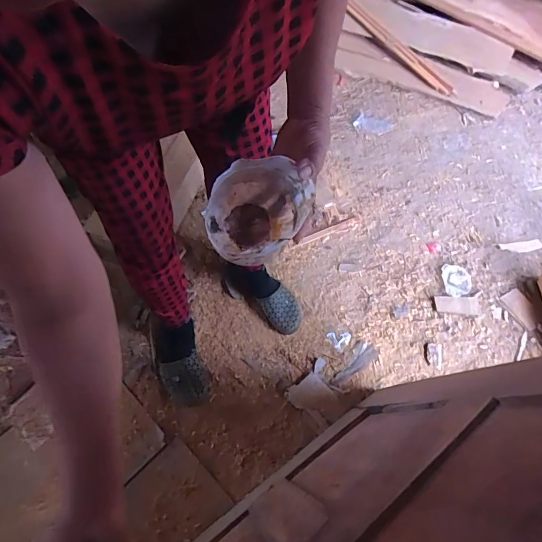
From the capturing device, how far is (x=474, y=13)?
1.67m

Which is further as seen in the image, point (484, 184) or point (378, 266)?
point (484, 184)

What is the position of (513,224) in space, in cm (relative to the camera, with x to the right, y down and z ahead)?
(74.6, -14.4, 122.6)

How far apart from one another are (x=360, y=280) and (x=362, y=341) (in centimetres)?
17.7

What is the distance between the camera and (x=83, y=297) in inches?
13.99

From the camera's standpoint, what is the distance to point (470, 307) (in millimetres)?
1066

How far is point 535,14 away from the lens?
5.516 feet

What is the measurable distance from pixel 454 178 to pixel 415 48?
673 millimetres

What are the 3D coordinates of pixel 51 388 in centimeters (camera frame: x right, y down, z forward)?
(-19.6, 10.5, 35.6)

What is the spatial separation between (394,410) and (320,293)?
43.3cm

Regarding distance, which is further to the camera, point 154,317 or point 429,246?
point 429,246

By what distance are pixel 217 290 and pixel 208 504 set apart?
1.657 feet

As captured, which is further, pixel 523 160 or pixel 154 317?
pixel 523 160

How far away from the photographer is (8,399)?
93.5 cm

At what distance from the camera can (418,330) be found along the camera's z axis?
103.5cm

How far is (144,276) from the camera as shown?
29.23 inches

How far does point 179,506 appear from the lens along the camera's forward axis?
2.678 ft

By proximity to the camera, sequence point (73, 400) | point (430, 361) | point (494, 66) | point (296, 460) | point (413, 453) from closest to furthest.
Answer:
point (73, 400), point (413, 453), point (296, 460), point (430, 361), point (494, 66)

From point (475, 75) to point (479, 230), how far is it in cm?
76.8

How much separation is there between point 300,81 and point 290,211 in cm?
16.1

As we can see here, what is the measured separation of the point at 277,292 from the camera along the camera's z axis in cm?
103.0

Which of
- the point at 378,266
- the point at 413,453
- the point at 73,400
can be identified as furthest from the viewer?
the point at 378,266

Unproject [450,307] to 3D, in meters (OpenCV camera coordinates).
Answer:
(0.479, 0.097, 1.065)
